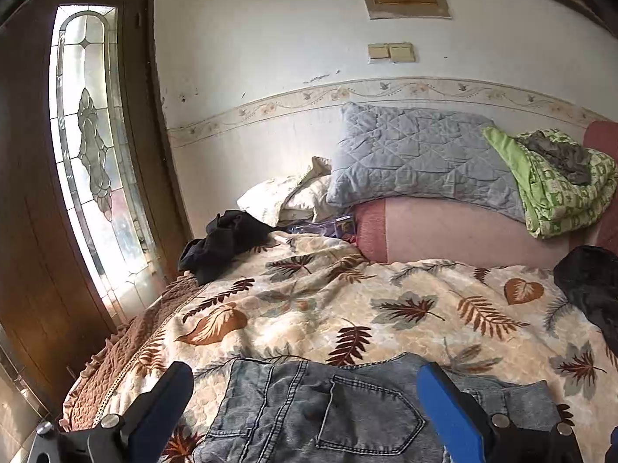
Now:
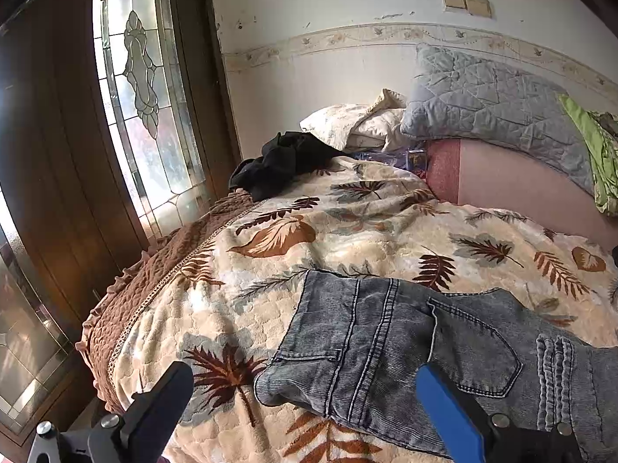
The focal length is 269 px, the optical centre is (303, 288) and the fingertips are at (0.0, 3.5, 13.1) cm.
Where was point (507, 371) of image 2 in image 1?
[405, 431]
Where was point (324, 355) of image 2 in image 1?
[239, 432]
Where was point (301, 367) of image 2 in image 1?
[222, 442]
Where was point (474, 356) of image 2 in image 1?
[370, 422]
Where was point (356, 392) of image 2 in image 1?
[259, 460]
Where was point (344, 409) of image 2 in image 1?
out of view
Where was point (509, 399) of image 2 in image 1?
[407, 454]
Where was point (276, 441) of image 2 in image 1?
out of view
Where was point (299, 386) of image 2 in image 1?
[219, 456]
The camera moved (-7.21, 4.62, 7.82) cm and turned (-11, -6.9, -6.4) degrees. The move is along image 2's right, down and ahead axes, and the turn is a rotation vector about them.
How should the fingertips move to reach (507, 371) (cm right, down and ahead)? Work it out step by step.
Same point in image 1: (405, 431)
Lens distortion: too large to triangulate
Estimated depth ≈ 21.0 cm
Right of the camera ≈ 21.3 cm
Down from the camera ≈ 8.7 cm
Offset = (right, down, depth) - fingertips = (21.3, 8.7, 21.0) - (0.0, 3.5, 13.1) = (21.3, 5.2, 7.9) cm
Between the fingers? no
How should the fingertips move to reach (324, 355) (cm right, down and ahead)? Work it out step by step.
Same point in image 1: (239, 432)
Lens distortion: too large to triangulate
Estimated depth ≈ 22.7 cm
Right of the camera = (x - centre x) · depth / focal length = (324 - 303) · 22.7 / 269 = 1.8 cm
Down from the camera = (y - centre y) · depth / focal length = (355 - 288) · 22.7 / 269 = 5.7 cm
Offset = (right, down, depth) - fingertips = (1.8, 5.7, 22.7) - (0.0, 3.5, 13.1) = (1.8, 2.2, 9.6) cm
Between the fingers? no
